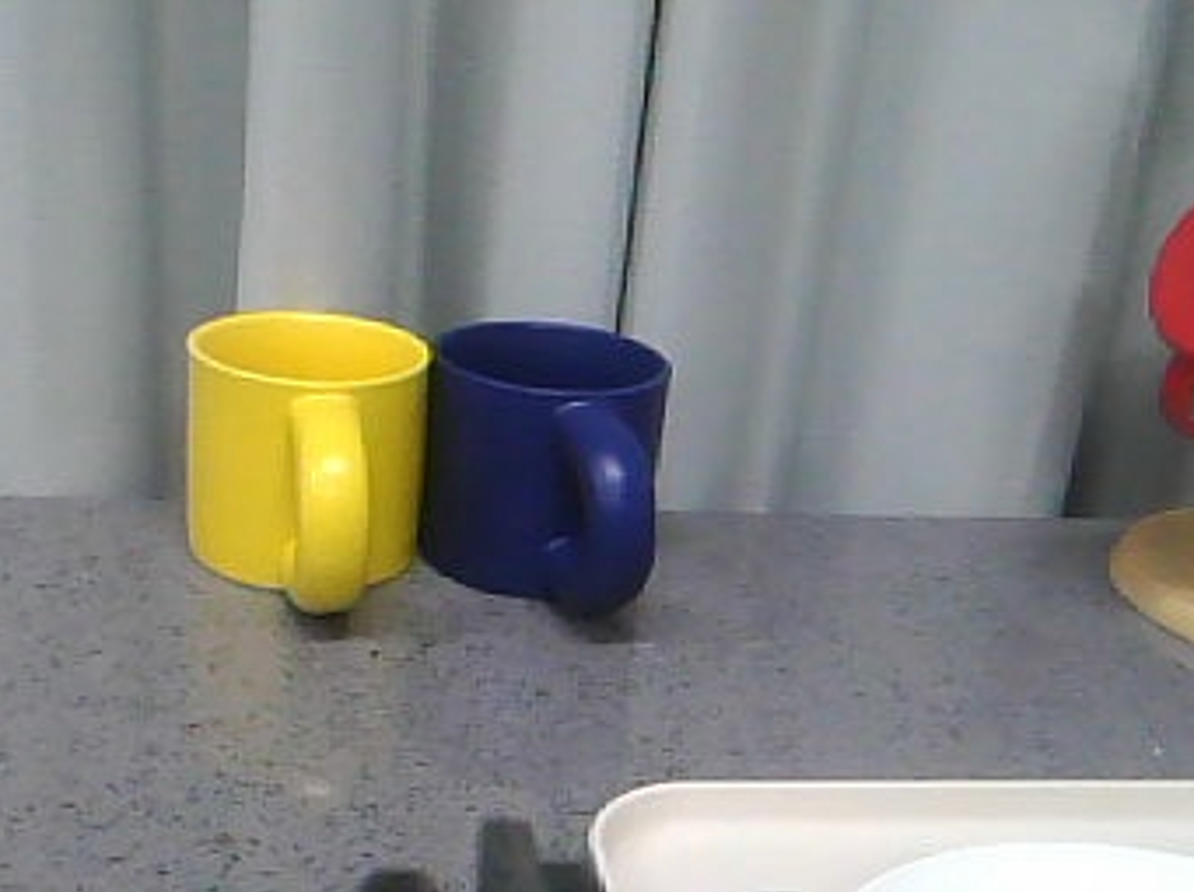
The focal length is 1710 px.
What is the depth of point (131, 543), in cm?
65.1
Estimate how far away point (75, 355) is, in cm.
66.7
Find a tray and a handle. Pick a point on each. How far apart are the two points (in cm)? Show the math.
Tray: pixel (719, 876), depth ≈ 46.9 cm
Handle: pixel (600, 564), depth ≈ 58.0 cm
Gap in the image plane ≈ 9.0 cm
Depth gap = 58.0 - 46.9 = 11.1 cm
Total distance = sqrt(gap in the image plane^2 + depth gap^2) = sqrt(9.0^2 + 11.1^2) = 14.3 cm
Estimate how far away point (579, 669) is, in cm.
57.9
